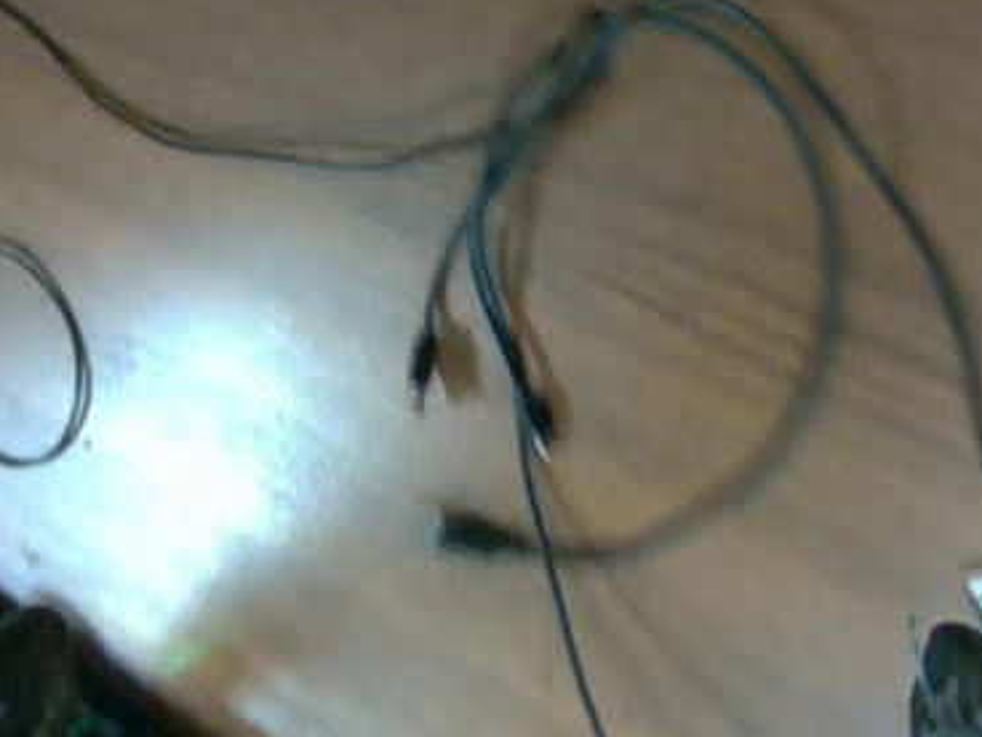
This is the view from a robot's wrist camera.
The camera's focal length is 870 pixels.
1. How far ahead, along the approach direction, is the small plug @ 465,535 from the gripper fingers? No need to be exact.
Approx. 23 centimeters.
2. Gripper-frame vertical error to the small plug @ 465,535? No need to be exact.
16 centimeters down.
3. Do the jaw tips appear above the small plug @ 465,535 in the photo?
No.
